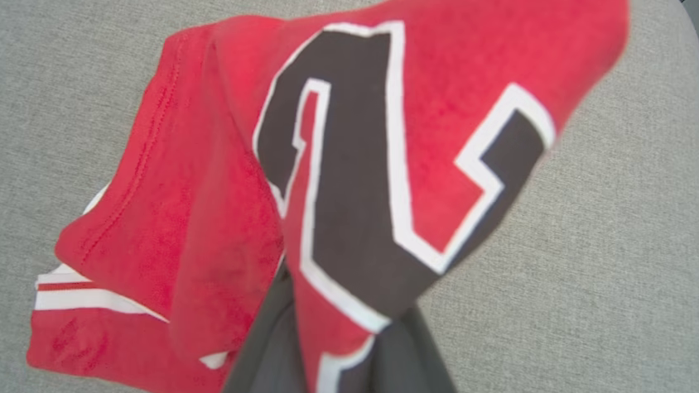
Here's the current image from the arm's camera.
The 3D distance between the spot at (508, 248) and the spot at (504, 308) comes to 1.3 inches.
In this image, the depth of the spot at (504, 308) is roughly 9.2 inches.
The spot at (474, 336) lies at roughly 8.9 inches from the camera.
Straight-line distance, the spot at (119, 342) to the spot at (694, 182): 14.2 inches.
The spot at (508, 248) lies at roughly 9.5 inches from the camera.
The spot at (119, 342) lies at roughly 7.2 inches from the camera.
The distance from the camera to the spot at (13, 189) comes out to 8.2 inches.
